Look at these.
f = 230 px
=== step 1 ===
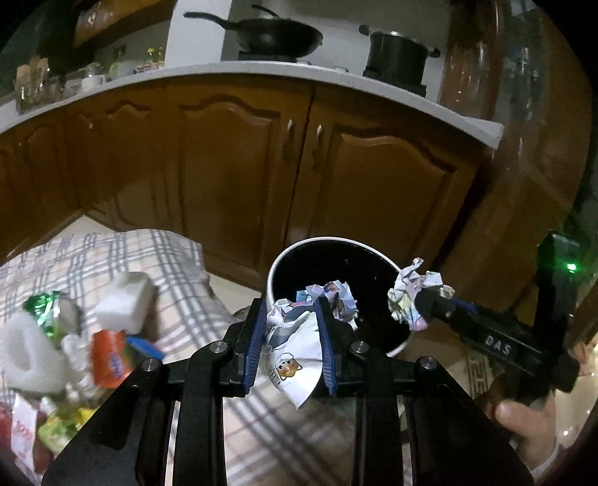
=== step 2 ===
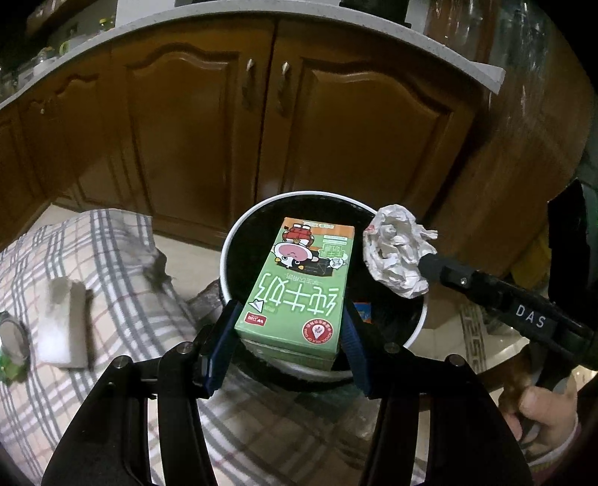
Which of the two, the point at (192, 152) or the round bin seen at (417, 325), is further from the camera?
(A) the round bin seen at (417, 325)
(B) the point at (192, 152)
B
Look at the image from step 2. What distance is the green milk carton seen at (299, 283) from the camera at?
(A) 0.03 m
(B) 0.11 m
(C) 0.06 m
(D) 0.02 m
B
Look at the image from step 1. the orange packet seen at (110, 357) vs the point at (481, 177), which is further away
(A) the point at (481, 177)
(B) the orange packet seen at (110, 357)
A
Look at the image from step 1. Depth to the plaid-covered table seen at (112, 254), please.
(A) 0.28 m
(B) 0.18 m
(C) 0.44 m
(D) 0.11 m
A
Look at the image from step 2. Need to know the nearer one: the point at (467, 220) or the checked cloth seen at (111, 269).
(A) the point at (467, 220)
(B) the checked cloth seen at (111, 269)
B
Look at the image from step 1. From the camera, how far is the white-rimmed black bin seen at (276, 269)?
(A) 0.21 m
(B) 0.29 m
B
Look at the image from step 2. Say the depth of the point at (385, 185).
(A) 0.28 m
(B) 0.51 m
B
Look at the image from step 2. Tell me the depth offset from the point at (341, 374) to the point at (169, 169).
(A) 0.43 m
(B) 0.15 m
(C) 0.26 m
A
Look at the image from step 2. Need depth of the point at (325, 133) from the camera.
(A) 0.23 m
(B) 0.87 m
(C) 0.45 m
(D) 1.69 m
C
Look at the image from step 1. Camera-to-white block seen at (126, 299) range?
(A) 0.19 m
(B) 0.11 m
A
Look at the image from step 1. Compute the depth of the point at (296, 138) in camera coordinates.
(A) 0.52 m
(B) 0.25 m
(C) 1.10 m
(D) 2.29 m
A
